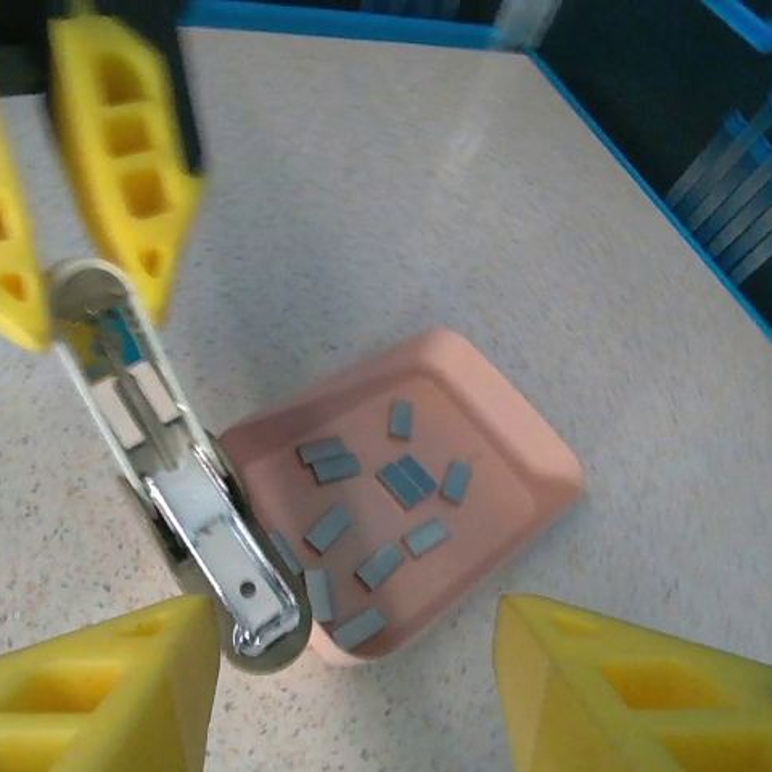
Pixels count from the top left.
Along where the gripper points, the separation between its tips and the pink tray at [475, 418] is 284 mm.
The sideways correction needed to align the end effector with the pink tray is 79 mm to the right.
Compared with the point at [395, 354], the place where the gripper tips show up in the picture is lower.
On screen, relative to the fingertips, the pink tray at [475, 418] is higher.
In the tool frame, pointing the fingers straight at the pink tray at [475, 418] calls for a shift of 79 mm to the right and 120 mm down.
